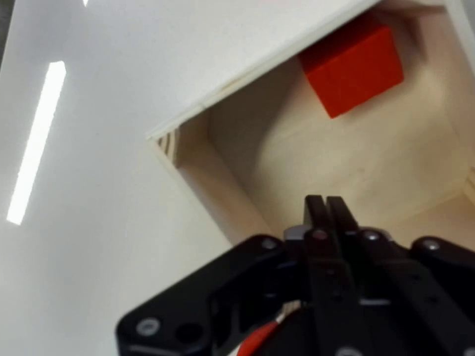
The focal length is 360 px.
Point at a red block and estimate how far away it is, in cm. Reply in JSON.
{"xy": [351, 65], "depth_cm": 16.0}
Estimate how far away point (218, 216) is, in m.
0.179
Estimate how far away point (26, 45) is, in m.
0.212
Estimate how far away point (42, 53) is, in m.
0.213
